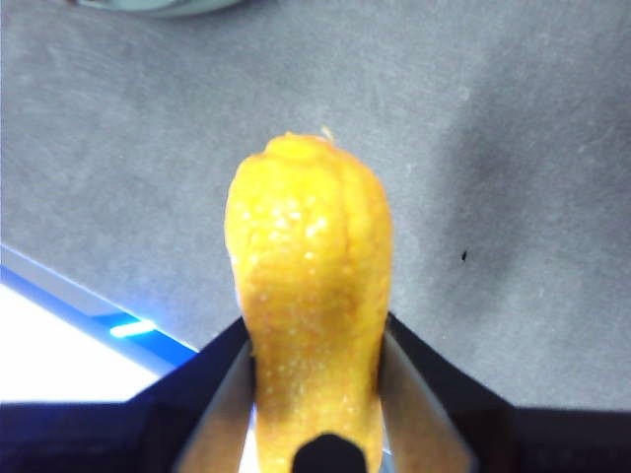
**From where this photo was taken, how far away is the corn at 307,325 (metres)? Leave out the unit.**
0.10

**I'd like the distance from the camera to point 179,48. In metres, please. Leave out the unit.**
0.30

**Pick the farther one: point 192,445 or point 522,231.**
point 522,231

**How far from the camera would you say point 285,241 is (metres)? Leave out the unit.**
0.10

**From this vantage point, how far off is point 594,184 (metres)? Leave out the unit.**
0.26

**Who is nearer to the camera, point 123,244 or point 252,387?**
point 252,387

